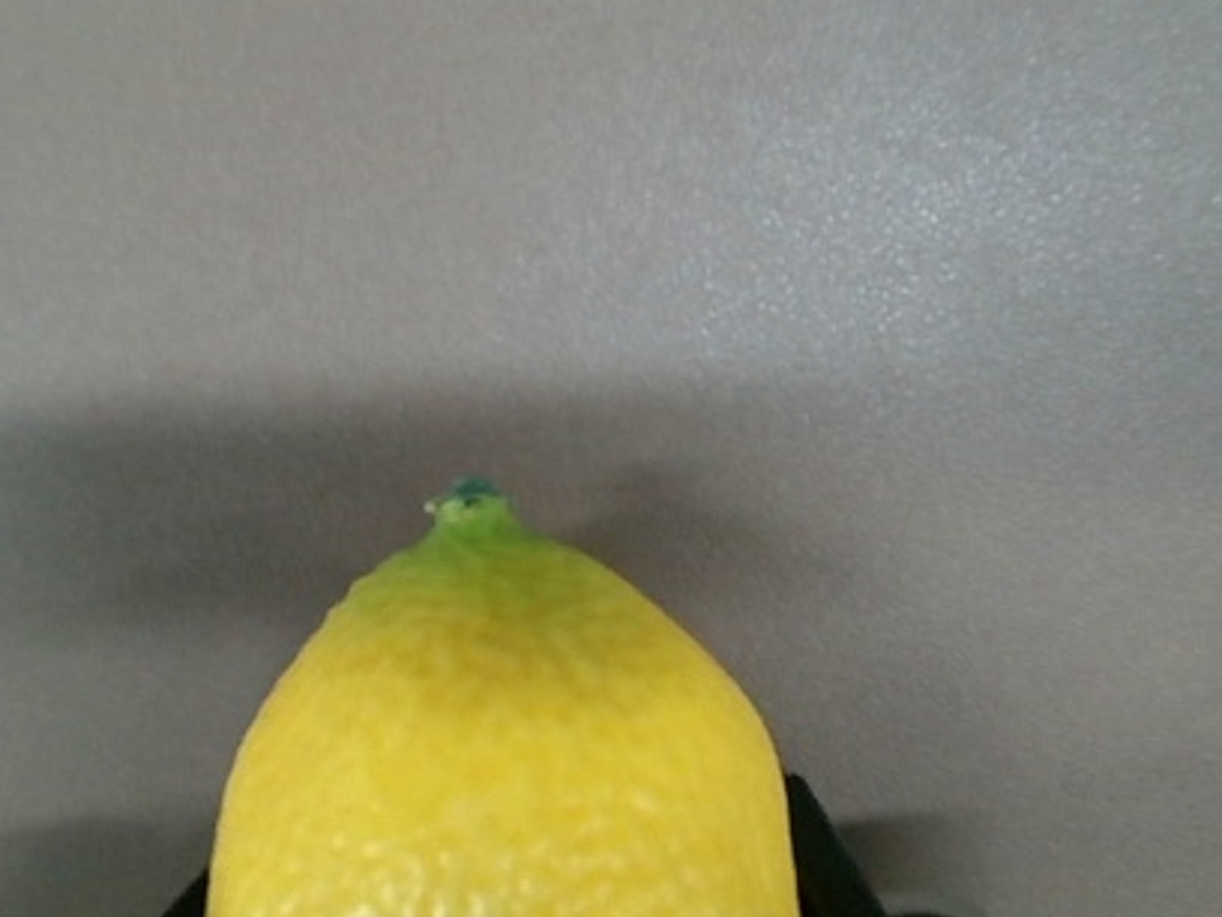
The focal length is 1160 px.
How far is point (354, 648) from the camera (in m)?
0.116
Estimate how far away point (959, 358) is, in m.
0.156
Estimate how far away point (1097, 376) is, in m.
0.156
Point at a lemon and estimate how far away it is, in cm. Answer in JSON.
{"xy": [507, 882], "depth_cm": 9.8}
